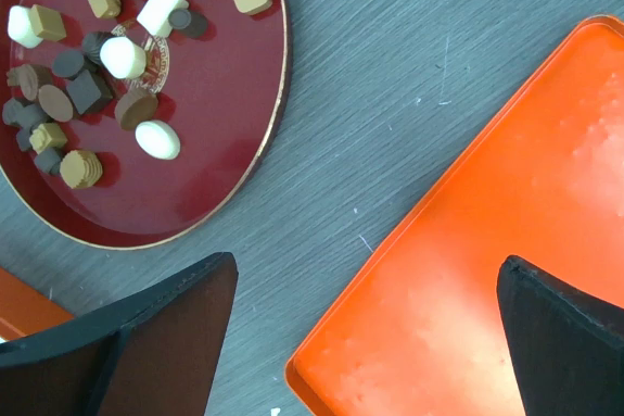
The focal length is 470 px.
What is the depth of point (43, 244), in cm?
42.5
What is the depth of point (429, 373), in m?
0.324
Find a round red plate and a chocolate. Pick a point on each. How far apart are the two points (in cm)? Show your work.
Round red plate: at (199, 150), depth ≈ 36.6 cm
Chocolate: at (123, 55), depth ≈ 35.9 cm
Gap across the image ≈ 9.2 cm
Depth gap = 36.6 − 35.9 = 0.7 cm
Distance = √(gap across the image² + depth gap²) = √(9.2² + 0.7²) = 9.2 cm
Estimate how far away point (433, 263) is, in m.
0.319
